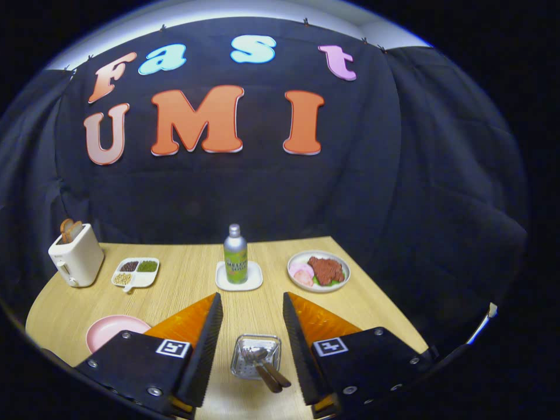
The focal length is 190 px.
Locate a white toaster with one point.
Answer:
[76,255]

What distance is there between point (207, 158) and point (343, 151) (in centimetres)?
52.8

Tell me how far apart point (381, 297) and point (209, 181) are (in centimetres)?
74.3

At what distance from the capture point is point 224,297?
1.476ft

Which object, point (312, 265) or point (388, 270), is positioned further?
point (388, 270)

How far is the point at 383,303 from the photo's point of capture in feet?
1.407

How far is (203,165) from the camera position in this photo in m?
0.642

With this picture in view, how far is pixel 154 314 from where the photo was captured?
333 mm

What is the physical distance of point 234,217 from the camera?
0.769 meters

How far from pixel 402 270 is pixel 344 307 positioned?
41.2 cm

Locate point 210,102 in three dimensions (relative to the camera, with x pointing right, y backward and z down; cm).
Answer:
(-22.5, -53.6, -43.5)

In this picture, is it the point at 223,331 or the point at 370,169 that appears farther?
the point at 370,169

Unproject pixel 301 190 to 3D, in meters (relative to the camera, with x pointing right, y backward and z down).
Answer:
(0.087, -0.767, -0.090)

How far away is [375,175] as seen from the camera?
710mm

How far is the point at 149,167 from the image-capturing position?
59.7cm

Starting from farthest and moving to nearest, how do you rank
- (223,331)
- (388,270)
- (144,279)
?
(388,270), (144,279), (223,331)

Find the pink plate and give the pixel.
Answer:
[111, 331]

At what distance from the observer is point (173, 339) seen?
0.197ft

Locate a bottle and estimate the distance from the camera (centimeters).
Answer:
[235,254], 45.7 centimeters

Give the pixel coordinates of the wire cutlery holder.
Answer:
[256,354]

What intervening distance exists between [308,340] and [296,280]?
0.461 metres
